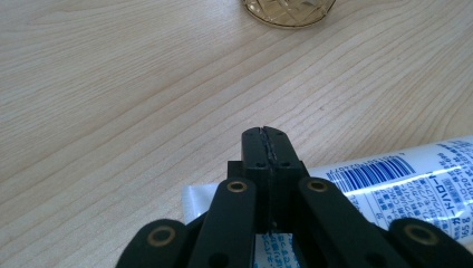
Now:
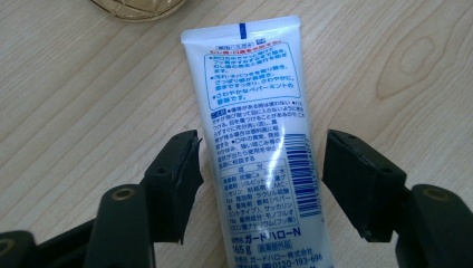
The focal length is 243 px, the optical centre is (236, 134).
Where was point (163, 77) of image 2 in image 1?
[301, 69]
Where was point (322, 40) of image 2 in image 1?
[432, 65]
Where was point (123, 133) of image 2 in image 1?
[265, 104]
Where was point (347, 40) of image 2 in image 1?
[452, 68]
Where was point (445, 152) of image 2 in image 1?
out of view
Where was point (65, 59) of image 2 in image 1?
[219, 43]
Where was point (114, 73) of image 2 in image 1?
[260, 59]
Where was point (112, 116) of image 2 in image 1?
[256, 89]
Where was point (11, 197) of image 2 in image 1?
[157, 139]
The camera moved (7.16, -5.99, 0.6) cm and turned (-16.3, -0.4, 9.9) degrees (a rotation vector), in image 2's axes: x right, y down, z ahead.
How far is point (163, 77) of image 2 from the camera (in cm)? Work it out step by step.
In image 1: (301, 69)
Lens distortion: small
Corrected for the turn = (301, 69) rotated by (16.3, 0.4, -9.9) degrees = (292, -26)
Disparity in x = 292 - 163 = 129 px
Pixels from centre = 292 - 236 = 56 px
Depth = (focal length · move right - pixels from centre · move ahead) / disparity = (243 · 7.16 - 56 · 0.6) / 129 = (1739.88 - 33.6) / 129 = 1706.28 / 129 = 13.2 cm
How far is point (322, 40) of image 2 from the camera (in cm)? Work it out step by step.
In image 1: (432, 65)
Lens distortion: small
Corrected for the turn = (432, 65) rotated by (16.3, 0.4, -9.9) degrees = (443, -60)
Disparity in x = 443 - 322 = 121 px
Pixels from centre = 443 - 236 = 207 px
Depth = (focal length · move right - pixels from centre · move ahead) / disparity = (243 · 7.16 - 207 · 0.6) / 121 = (1739.88 - 124.2) / 121 = 1615.68 / 121 = 13.4 cm
